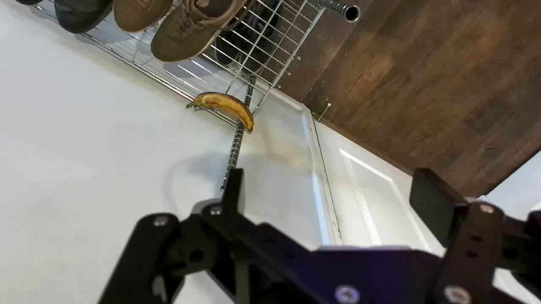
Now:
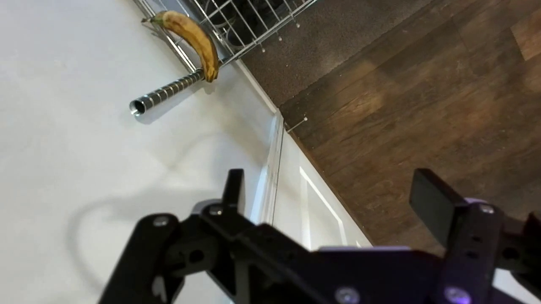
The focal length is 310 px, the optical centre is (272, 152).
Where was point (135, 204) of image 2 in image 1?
hidden
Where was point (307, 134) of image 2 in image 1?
[335, 114]
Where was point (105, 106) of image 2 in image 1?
[205, 194]
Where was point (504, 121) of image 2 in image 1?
[515, 33]
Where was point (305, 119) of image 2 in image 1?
[329, 104]
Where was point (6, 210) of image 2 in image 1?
[205, 287]
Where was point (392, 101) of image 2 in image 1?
[401, 57]
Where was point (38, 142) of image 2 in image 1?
hidden
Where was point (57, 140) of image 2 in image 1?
hidden
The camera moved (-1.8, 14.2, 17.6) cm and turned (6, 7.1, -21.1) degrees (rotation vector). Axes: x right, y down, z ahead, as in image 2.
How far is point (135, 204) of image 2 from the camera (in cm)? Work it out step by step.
Same point in image 1: hidden, so can't triangulate
Estimated depth ≈ 36.5 cm
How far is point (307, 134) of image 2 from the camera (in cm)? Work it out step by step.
Same point in image 1: (335, 114)
Lens distortion: small
Without the rotation = (335, 114) rotated by (-6, -7.1, 21.1) degrees = (300, 164)
Shift in y = 164 - 134 = 30 px
Pixels from centre = 164 - 152 = 12 px
Depth = (focal length * move down - pixels from centre * move ahead) / shift = (310 * 14.2 - 12 * 17.6) / 30 = (4402 - 211.2) / 30 = 4190.8 / 30 = 139.7 cm
